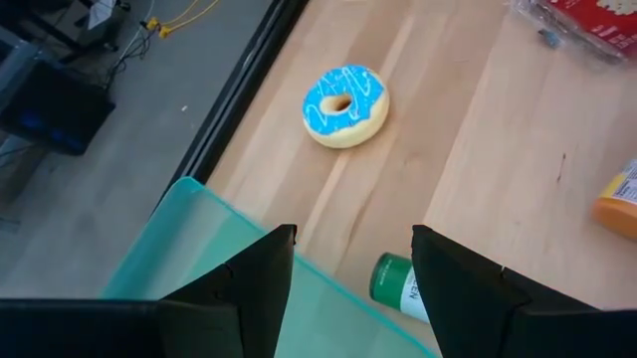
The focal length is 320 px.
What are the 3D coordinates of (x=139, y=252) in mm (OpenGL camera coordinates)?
(-161, -62, -283)

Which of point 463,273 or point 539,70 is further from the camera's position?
point 539,70

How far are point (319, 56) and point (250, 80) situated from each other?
0.09 metres

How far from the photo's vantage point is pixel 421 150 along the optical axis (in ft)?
0.89

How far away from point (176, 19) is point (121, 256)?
186.4 centimetres

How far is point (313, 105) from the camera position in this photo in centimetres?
30.5

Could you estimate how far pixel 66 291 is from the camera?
72.02 inches

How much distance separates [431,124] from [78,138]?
2799 millimetres

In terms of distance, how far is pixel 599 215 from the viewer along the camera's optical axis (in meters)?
0.19

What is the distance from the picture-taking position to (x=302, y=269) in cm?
27.5

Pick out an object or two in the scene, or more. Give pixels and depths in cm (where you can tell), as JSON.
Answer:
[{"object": "teal container", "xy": [199, 268]}, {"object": "green bottle", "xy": [399, 283], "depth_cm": 20.3}]

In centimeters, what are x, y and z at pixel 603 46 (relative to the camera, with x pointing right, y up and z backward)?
(20.2, 9.7, -22.8)

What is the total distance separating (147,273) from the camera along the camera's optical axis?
297 mm

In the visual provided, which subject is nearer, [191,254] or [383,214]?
[383,214]

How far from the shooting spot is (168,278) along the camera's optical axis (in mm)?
314

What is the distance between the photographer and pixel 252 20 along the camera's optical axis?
2.05 metres

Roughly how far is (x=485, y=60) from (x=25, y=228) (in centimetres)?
307.5

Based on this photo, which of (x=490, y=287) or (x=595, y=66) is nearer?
(x=490, y=287)
